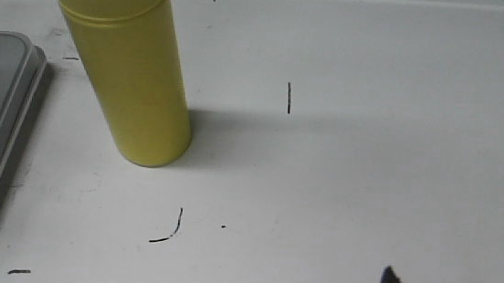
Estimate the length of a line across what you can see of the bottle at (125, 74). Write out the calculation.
Physical size ~ 5.9 cm
Opposite edges: (89, 80), (179, 66)
Size in pixels = sqrt((179 - 89)**2 + (80 - 66)**2) = 91 px
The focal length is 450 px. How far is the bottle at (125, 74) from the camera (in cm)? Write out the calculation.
Distance = focal length * physical size / size in pixels = 450 * 5.9 / 91 = 29.2 cm
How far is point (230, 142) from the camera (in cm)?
38.9
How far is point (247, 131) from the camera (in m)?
0.396
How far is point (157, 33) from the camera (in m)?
0.266
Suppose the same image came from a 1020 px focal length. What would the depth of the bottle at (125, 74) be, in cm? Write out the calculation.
Distance = focal length * physical size / size in pixels = 1020 * 5.9 / 91 = 66.1 cm
